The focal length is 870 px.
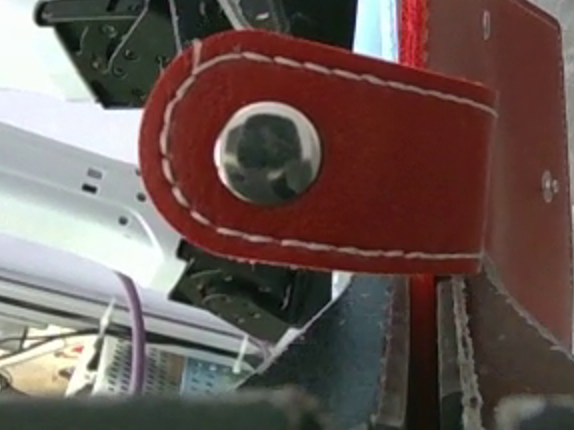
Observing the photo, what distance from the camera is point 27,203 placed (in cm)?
51.9

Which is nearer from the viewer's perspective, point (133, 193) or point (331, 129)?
point (331, 129)

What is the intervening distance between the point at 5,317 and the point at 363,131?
88.4 centimetres

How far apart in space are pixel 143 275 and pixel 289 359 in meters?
0.46

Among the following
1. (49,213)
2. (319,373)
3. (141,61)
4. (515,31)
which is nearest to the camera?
(319,373)

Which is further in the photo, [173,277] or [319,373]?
[173,277]

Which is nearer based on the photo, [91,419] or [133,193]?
[91,419]

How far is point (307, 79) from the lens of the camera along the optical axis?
0.09 m

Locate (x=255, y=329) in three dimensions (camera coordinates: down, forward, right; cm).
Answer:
(7.1, 56.4, -1.8)

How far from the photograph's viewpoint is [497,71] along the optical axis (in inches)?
5.99

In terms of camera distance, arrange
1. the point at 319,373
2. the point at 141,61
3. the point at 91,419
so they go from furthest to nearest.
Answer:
the point at 141,61, the point at 319,373, the point at 91,419

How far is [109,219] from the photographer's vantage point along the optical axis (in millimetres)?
528

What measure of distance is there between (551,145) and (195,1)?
0.394ft

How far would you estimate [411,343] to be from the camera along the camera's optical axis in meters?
0.10

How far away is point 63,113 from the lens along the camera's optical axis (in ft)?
2.75

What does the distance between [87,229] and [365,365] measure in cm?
45.8

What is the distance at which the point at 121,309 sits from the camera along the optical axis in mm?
931

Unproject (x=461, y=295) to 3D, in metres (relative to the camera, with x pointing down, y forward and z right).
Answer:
(0.010, 0.105, 0.021)

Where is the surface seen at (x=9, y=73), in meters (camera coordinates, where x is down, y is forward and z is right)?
(-0.064, 0.406, -0.121)

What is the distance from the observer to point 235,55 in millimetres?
87

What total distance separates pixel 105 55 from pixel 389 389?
0.32 metres

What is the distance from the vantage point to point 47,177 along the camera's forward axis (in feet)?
1.71
